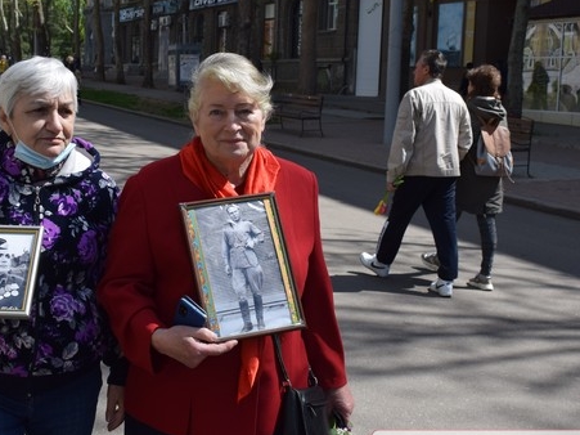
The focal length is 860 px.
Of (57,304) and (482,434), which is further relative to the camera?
(482,434)

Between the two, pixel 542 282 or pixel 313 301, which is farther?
pixel 542 282

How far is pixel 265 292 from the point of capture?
7.33ft

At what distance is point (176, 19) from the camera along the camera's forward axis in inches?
2219

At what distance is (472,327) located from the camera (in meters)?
6.22

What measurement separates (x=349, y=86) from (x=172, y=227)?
36.8 metres

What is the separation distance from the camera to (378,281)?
7393 mm

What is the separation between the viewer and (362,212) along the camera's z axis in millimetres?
10919

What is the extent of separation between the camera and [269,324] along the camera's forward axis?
2212mm

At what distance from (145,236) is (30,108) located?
1.66 feet

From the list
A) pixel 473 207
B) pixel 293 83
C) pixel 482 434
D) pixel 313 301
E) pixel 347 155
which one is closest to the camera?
pixel 313 301

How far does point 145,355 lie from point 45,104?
0.77 meters

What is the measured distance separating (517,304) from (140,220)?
5.18 meters

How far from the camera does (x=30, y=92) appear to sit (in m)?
2.37

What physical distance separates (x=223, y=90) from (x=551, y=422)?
9.93 feet

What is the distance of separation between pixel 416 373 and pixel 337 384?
9.09 ft

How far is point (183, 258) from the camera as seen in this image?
7.40ft

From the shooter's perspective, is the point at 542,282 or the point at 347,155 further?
the point at 347,155

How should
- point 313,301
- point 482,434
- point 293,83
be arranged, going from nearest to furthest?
point 313,301, point 482,434, point 293,83

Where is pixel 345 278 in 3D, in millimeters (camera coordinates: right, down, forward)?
(463, 516, 7386)

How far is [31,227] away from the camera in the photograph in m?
2.27

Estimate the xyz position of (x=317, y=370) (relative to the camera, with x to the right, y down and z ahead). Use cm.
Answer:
(8, 44, 251)

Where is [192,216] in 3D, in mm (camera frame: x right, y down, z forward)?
(-251, -1, 2199)
